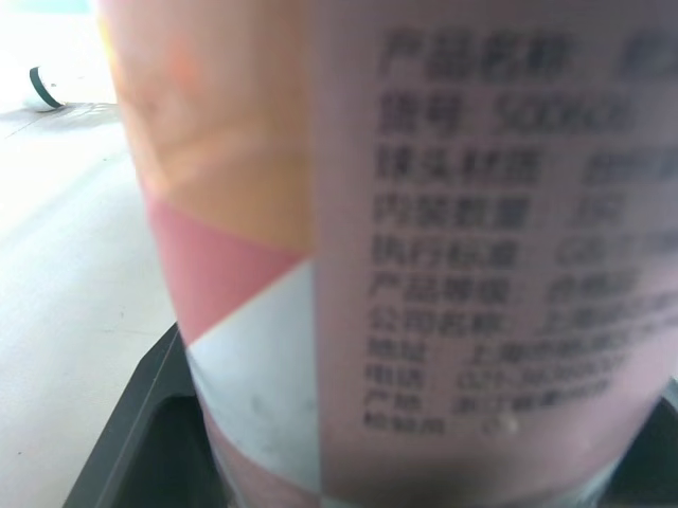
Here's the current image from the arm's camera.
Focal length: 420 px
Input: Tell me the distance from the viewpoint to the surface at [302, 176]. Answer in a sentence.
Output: From the lens, the surface at [302, 176] is about 4.4 centimetres away.
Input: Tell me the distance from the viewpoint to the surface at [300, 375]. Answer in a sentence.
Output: From the lens, the surface at [300, 375] is about 5.4 centimetres away.
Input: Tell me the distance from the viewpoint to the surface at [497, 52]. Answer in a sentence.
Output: From the lens, the surface at [497, 52] is about 3.9 centimetres away.
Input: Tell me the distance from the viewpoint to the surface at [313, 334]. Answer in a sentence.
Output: From the lens, the surface at [313, 334] is about 5.1 centimetres away.
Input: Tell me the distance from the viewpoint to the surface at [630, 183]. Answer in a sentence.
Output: From the lens, the surface at [630, 183] is about 4.3 centimetres away.
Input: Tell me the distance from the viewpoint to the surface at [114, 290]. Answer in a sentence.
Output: From the lens, the surface at [114, 290] is about 12.2 centimetres away.
